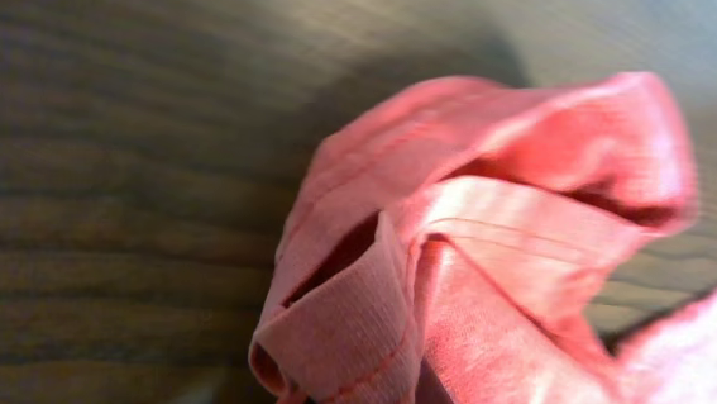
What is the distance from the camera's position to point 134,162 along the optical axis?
96 millimetres

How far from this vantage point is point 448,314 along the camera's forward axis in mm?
139

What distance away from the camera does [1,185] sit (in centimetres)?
8.4

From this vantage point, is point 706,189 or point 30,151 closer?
point 30,151

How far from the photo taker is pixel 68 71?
3.55 inches

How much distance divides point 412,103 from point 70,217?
0.10m

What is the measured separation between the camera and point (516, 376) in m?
0.15

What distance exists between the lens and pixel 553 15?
0.18m

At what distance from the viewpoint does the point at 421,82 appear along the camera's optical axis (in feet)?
0.45

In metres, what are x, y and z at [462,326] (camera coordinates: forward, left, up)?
(0.142, -0.037, -0.044)

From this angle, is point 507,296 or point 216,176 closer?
point 216,176

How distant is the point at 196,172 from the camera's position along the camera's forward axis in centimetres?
10.2

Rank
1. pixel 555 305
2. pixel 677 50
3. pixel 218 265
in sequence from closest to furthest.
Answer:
1. pixel 218 265
2. pixel 555 305
3. pixel 677 50

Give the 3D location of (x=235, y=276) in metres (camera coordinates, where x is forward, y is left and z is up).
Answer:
(0.106, 0.031, -0.019)

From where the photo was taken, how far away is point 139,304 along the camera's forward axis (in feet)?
0.31

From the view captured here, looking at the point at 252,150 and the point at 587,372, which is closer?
the point at 252,150

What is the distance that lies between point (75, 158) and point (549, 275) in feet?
0.53

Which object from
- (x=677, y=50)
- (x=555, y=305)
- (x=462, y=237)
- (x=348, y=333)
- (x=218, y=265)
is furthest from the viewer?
(x=677, y=50)

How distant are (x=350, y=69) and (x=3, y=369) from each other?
109 mm

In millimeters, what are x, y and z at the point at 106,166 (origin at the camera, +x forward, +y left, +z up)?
(93, 55, 8)

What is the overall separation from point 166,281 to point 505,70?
0.14 metres

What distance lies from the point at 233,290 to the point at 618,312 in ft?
0.64
